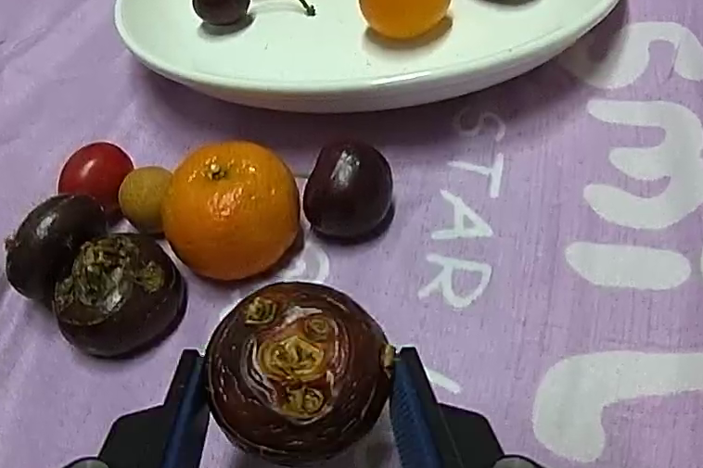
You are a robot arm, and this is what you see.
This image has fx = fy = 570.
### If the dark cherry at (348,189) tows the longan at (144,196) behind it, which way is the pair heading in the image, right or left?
right

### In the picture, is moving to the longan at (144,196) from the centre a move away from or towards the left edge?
towards

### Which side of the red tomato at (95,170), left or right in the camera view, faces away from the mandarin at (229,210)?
left

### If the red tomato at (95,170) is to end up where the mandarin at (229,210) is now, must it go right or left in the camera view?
right

